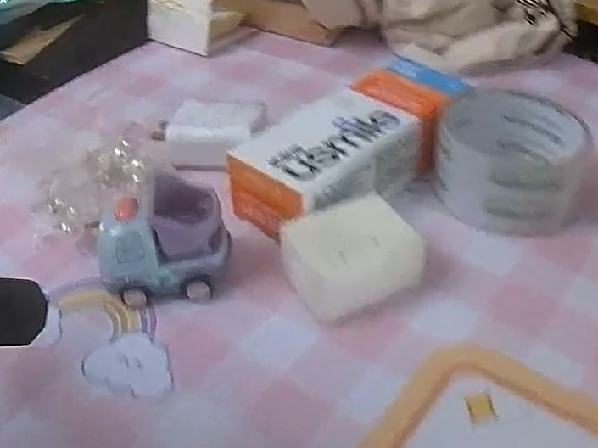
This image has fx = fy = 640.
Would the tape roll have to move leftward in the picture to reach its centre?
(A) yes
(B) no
A
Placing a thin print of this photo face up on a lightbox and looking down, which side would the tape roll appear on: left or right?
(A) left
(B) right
B
